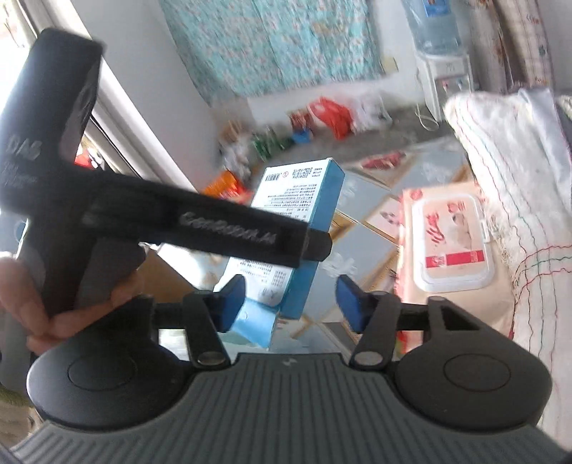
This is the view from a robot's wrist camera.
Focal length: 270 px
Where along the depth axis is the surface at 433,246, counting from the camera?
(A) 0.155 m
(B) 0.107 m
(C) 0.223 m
C
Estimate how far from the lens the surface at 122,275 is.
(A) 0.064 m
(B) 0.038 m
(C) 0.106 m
C
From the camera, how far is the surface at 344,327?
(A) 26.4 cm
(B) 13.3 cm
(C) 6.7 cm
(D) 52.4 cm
A
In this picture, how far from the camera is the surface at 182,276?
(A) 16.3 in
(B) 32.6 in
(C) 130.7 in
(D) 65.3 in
A
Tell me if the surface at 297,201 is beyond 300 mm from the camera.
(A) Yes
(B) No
B
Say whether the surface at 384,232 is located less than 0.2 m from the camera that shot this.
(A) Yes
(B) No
B
